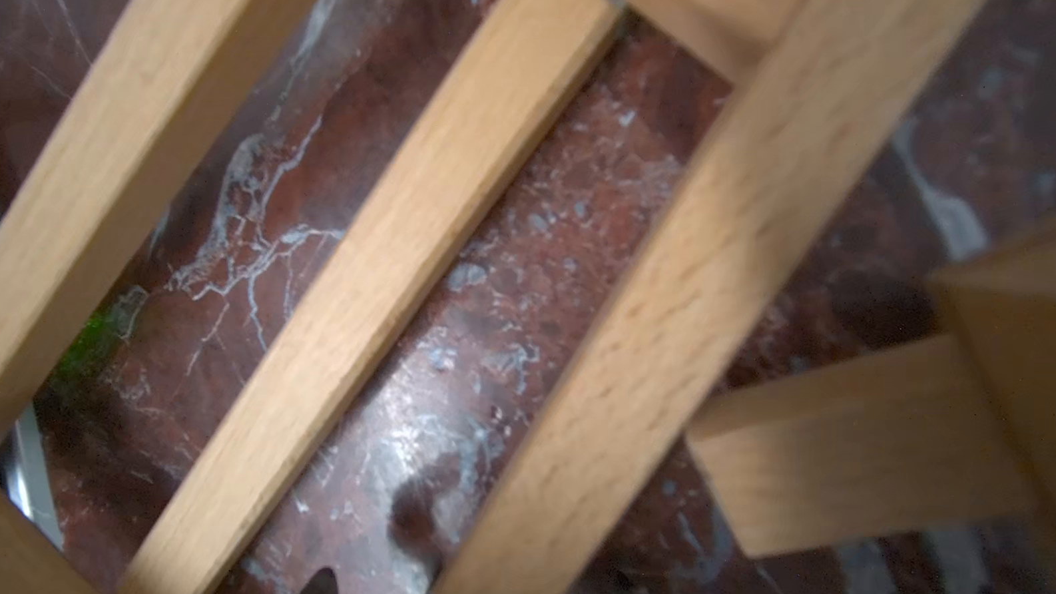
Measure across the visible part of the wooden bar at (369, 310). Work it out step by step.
Physical size ≈ 2.1 cm
Opposite edges: (318, 277), (400, 331)
Size in pixels = √((400 - 318)² + (331 - 277)²) = 98 px
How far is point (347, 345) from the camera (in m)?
0.096
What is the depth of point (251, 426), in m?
0.103
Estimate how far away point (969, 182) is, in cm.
7.7
